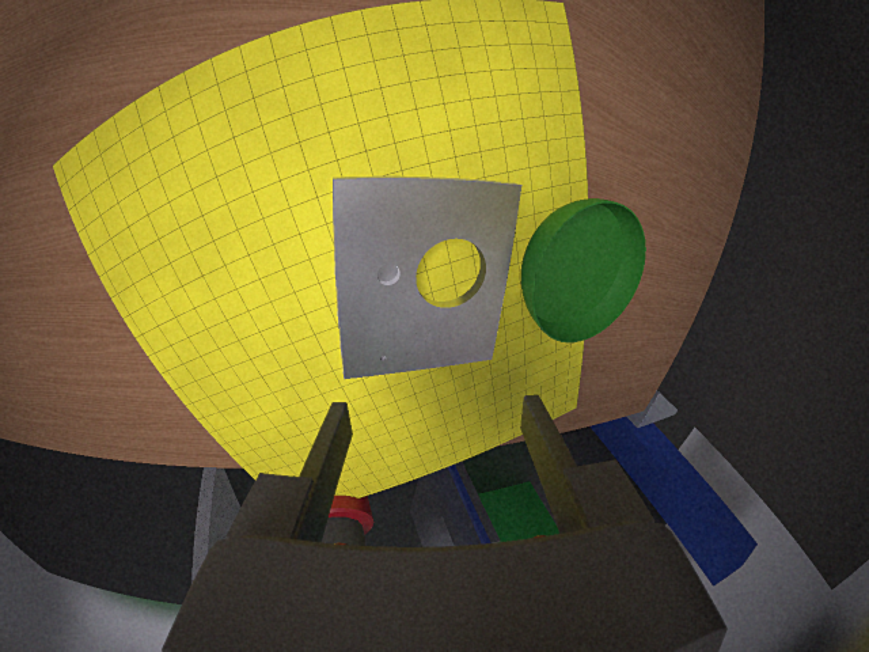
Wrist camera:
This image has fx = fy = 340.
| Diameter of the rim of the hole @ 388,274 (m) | 0.014 m |
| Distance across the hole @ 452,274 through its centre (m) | 0.049 m |
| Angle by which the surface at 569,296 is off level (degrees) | 0 deg |
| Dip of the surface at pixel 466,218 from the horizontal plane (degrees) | 0 deg |
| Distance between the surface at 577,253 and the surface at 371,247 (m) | 0.159 m |
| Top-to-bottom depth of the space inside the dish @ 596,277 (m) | 0.023 m |
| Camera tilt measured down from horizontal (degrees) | 54 deg |
